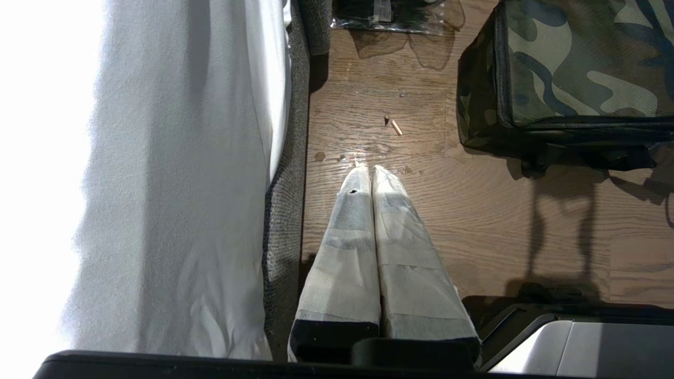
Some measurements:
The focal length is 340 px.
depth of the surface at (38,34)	9.1 centimeters
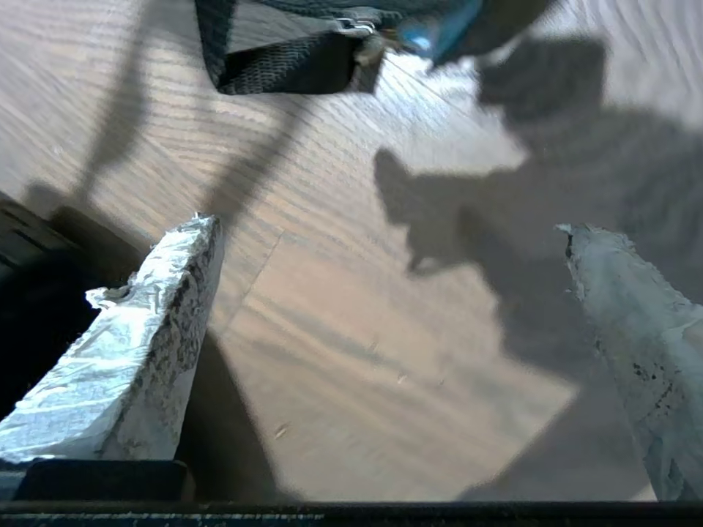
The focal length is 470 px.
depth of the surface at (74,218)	38.3 centimeters
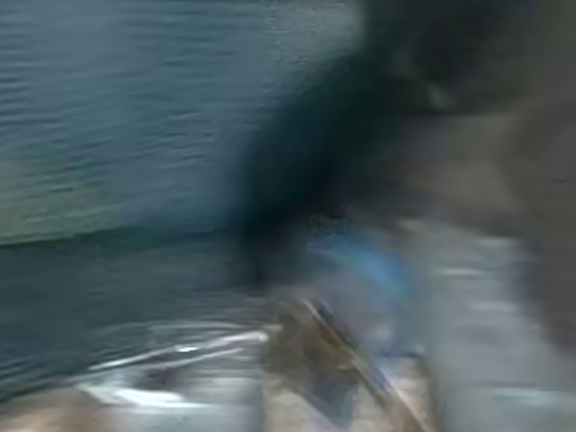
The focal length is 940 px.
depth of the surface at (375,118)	22.6 centimeters
